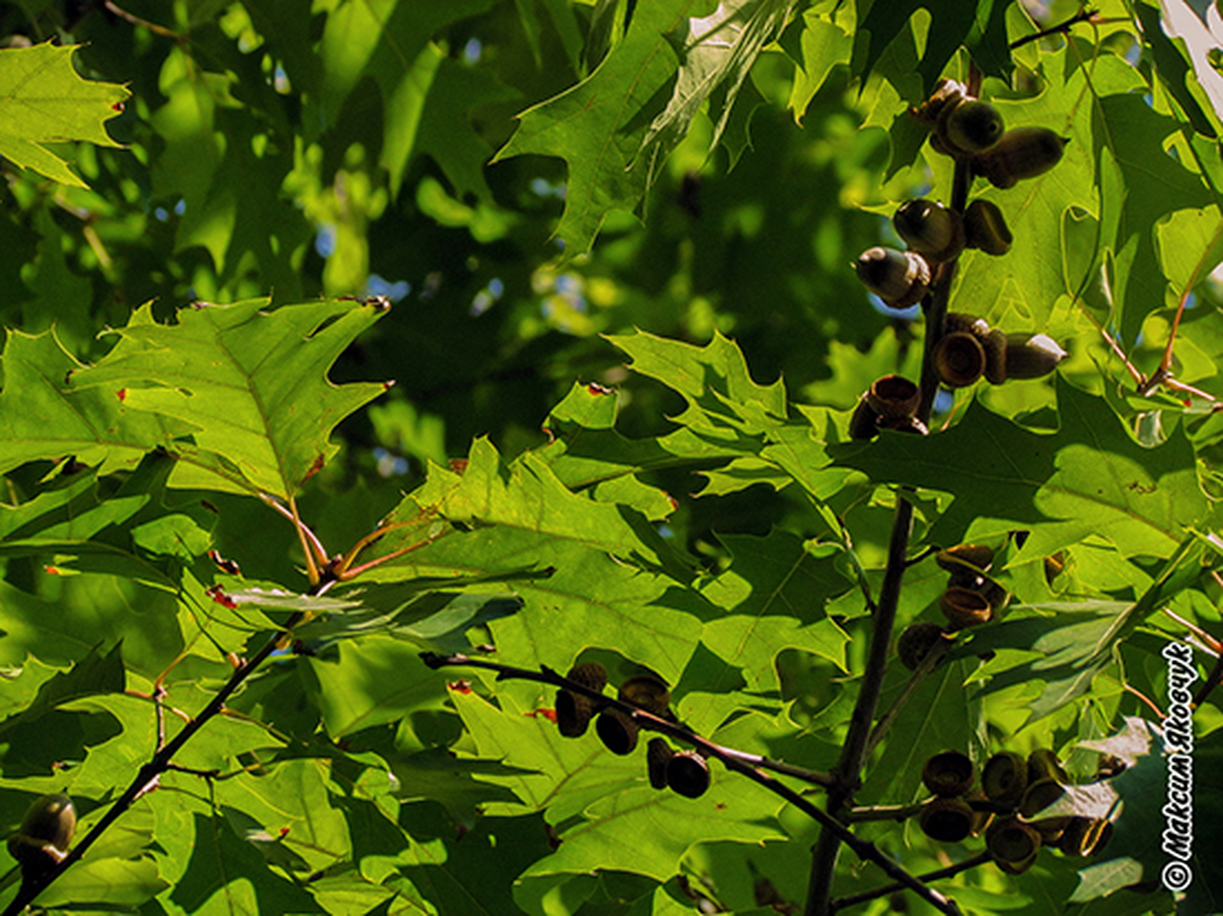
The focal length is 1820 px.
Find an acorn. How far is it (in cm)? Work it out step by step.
Location: (1019, 156)
Edge pixels: (975, 172), (1066, 138)
Size in the image = √((1066 - 975)² + (172 - 138)²) = 97 px
Real size ≈ 2.5 cm
Distance from the camera = focal length · real size / size in the image = 1820 · 2.5 / 97 = 46.9 cm
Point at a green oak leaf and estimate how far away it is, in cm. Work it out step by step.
Location: (1046, 476)
Edge pixels: (841, 459), (1201, 494)
Size in the image = √((1201 - 841)² + (494 - 459)²) = 362 px
Real size ≈ 8.7 cm
Distance from the camera = focal length · real size / size in the image = 1820 · 8.7 / 362 = 43.7 cm
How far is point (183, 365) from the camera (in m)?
0.46
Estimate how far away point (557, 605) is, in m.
0.47
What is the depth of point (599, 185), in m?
0.49
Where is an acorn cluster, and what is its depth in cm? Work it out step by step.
Location: (948, 241)
Edge pixels: (921, 432), (988, 103)
Size in the image = √((988 - 921)² + (432 - 103)²) = 336 px
Real size ≈ 8.6 cm
Distance from the camera = focal length · real size / size in the image = 1820 · 8.6 / 336 = 46.6 cm
